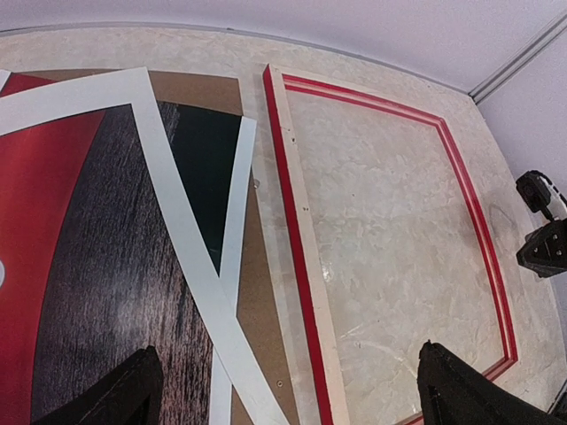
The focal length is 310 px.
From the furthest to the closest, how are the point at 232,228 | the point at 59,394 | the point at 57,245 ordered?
the point at 232,228 > the point at 57,245 > the point at 59,394

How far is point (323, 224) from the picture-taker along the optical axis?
305mm

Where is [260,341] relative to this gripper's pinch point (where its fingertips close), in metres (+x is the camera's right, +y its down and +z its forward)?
(-0.020, 0.050, 0.137)

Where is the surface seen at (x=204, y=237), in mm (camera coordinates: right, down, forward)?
(-65, 20, 248)

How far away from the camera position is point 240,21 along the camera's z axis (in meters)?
0.392

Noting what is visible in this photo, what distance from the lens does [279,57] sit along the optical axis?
1.264 ft

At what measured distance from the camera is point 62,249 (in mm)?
195

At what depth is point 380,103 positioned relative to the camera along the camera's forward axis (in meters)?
0.437

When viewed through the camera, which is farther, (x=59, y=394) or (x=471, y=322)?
(x=471, y=322)

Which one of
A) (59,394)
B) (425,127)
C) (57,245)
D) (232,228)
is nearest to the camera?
(59,394)

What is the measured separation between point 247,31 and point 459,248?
0.434 metres

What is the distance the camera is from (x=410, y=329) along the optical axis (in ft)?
0.972

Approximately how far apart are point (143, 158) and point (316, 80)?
9.61 inches

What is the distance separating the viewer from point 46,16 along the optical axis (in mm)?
267

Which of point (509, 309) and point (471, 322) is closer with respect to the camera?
point (471, 322)

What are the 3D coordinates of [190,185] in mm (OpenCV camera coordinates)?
(-81, -24, 260)

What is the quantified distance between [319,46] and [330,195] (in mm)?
288

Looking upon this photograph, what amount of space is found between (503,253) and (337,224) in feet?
1.129

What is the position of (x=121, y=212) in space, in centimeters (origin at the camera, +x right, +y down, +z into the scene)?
(-12.9, 0.0, 22.7)

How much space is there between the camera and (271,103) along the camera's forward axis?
0.329 metres

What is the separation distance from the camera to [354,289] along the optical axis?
0.289 meters

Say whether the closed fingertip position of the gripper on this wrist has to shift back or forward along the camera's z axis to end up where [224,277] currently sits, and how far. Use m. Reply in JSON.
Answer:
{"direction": "forward", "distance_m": 0.147}

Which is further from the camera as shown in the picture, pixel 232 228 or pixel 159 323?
pixel 232 228

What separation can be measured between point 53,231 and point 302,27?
0.429 m

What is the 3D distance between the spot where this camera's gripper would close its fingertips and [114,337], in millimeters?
159

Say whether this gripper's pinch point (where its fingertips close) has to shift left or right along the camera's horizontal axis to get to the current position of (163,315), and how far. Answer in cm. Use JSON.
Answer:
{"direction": "left", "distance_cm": 9.0}

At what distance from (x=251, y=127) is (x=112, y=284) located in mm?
199
